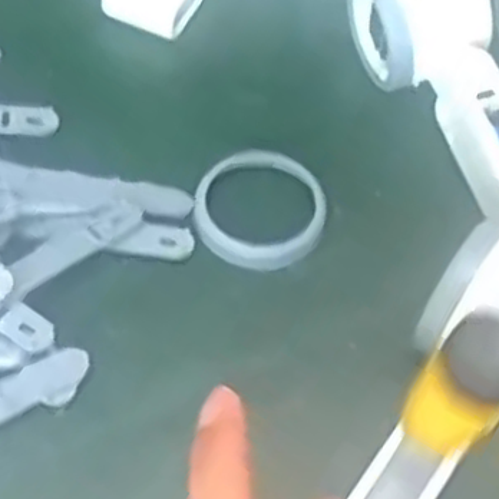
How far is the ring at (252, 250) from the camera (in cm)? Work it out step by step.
Endpoints: (192, 210), (326, 210)
Actual span ~ 6.0 cm
Span in the image = 326 - 192 = 134 px
Focal length ~ 960 px
Depth = focal length * actual span / span in the image = 960 * 6.0 / 134 = 43.0 cm
